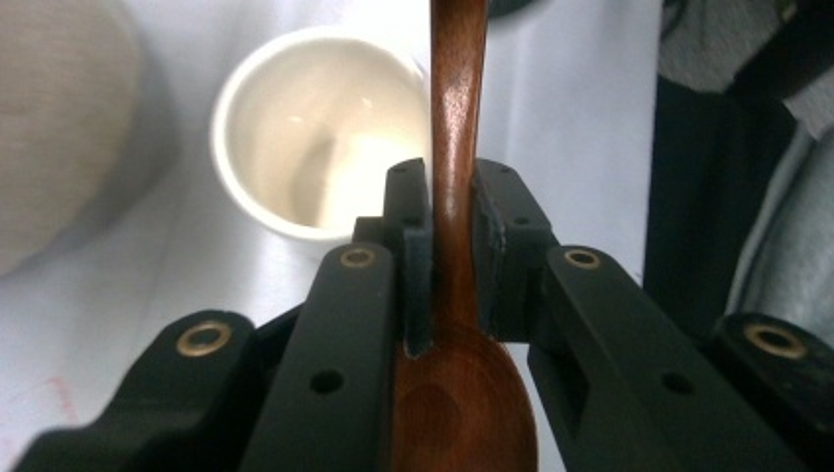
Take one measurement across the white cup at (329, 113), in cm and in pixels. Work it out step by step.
Real size ≈ 6.2 cm
Endpoints: (243, 210), (389, 47)
Size in the image = sqrt((389 - 243)^2 + (210 - 47)^2) = 219 px
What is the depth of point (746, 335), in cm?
6.3
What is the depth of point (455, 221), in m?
0.098
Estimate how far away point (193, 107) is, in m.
0.188
